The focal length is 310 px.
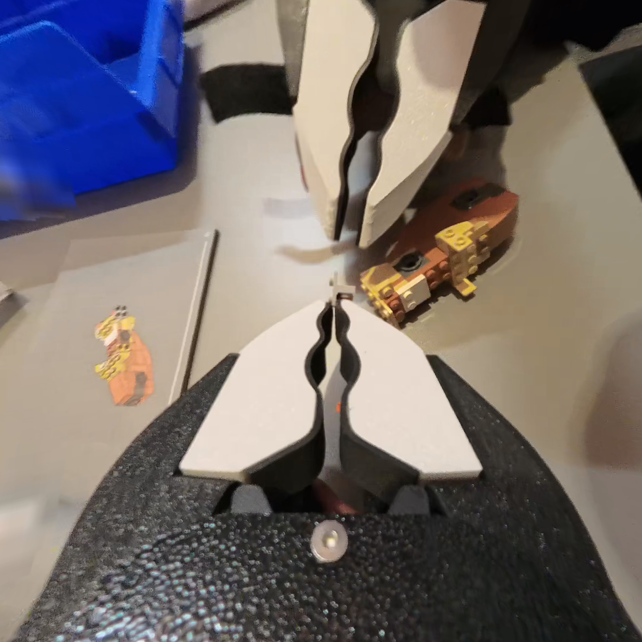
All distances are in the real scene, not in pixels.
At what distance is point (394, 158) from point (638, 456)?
0.167 metres

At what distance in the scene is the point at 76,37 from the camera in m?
0.334

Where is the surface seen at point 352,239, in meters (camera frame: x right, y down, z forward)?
(0.021, -0.054, 0.205)

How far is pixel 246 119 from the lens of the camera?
27.4cm

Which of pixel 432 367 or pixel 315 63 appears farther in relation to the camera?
pixel 315 63

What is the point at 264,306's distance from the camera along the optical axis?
20.1 cm

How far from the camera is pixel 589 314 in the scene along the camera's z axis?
155 millimetres

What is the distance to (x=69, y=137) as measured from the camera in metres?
0.233

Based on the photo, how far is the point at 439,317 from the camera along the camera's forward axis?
0.173m

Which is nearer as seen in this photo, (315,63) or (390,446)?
(390,446)

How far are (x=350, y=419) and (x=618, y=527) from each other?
5.57 inches

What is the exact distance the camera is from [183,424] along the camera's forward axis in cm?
7.3

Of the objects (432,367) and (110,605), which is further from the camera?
(432,367)

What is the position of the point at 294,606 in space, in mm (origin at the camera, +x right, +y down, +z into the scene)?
(-4, 39, 42)

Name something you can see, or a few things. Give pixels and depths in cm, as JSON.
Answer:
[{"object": "partly built model", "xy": [438, 256], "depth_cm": 15.8}, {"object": "tabletop", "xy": [564, 360], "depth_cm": 15.0}, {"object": "blue bin", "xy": [68, 92], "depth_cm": 20.4}, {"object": "open instruction booklet", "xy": [124, 356], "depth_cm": 20.7}]

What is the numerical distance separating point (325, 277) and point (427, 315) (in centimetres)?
6.7

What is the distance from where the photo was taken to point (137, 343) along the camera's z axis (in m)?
0.209

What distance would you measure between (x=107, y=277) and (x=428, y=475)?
0.849 ft
